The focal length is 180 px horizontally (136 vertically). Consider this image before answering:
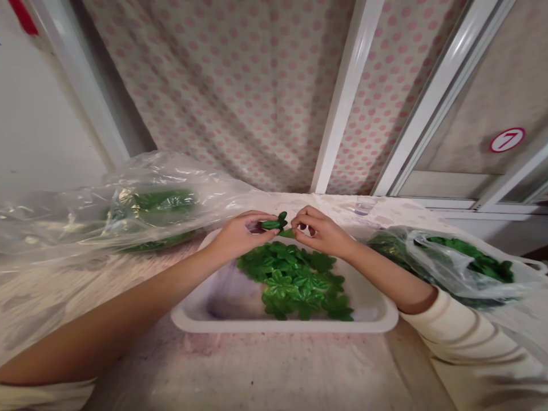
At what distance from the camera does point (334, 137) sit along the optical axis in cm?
61.7

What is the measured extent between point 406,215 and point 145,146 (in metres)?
1.168

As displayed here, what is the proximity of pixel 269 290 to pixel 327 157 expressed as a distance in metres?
0.598

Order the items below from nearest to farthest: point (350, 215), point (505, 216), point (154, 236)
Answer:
point (154, 236) < point (350, 215) < point (505, 216)

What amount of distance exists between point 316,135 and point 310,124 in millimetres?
55

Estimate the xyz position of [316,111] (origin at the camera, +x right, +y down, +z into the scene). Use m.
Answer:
(0.154, -0.455, 0.648)

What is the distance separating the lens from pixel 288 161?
77.6 centimetres

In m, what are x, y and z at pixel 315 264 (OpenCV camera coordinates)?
(0.082, 0.154, 0.348)

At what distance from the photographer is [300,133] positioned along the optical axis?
695 millimetres

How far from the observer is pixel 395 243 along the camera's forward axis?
0.326 metres

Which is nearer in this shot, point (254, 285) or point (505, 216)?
point (254, 285)

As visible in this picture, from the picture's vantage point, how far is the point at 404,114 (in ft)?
2.143

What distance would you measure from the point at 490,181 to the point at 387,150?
549 millimetres

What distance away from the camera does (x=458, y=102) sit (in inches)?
24.05

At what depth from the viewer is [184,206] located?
319 millimetres

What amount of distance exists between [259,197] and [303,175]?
487 millimetres

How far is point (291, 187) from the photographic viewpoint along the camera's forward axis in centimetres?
90.8

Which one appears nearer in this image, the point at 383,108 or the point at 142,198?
the point at 142,198

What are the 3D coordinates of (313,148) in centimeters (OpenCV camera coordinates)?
(16.4, -31.6, 73.9)

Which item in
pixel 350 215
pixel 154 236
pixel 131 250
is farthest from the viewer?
pixel 350 215

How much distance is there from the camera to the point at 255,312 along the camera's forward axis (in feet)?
0.905

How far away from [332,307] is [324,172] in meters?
0.583
